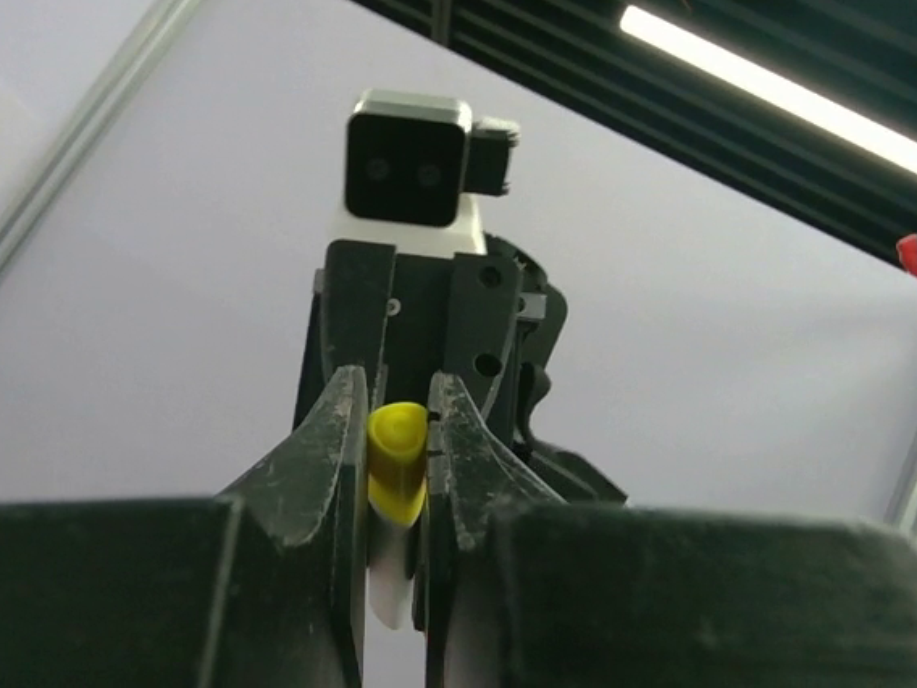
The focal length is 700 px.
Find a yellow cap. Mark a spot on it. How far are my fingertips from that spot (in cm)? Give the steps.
Where the fingertips would meet: pixel (393, 388), depth ≈ 14.9 cm
Yellow cap: pixel (397, 422), depth ≈ 12.0 cm
Ahead = object depth - fingertip depth = 12.0 - 14.9 = -2.9 cm
Right of the fingertips ≈ 0.1 cm
Down from the fingertips ≈ 0.2 cm
Distance = √(ahead² + right² + down²) = √((-2.9)² + 0.1² + 0.2²) = 2.9 cm
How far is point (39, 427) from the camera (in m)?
0.764
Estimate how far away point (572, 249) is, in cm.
80.4
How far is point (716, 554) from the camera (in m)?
0.033
